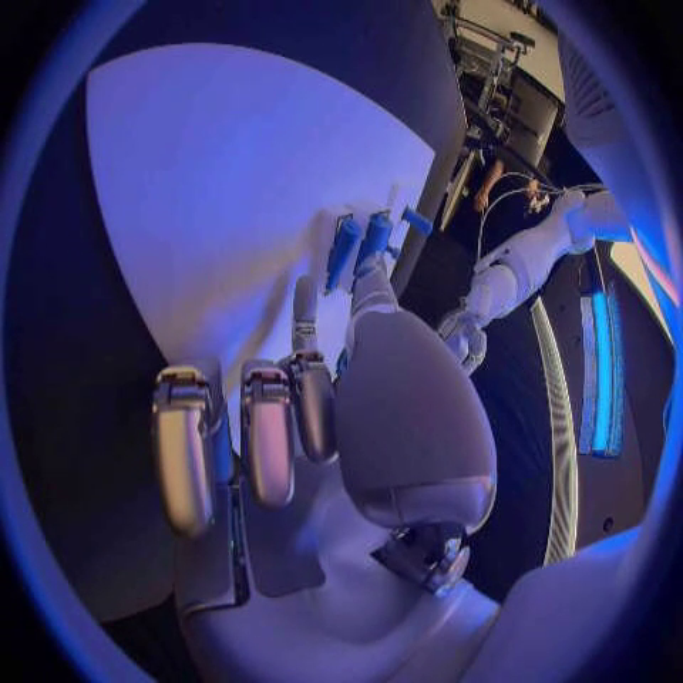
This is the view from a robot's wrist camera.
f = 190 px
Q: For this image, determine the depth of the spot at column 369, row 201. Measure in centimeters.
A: 15.9 centimeters
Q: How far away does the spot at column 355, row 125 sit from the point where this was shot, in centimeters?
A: 9.7 centimeters
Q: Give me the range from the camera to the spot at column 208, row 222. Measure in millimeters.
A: 65 millimeters
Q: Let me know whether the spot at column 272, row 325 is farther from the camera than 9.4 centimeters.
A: Yes
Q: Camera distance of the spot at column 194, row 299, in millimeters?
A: 75 millimeters
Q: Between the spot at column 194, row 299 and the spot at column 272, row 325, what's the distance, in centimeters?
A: 6.5 centimeters
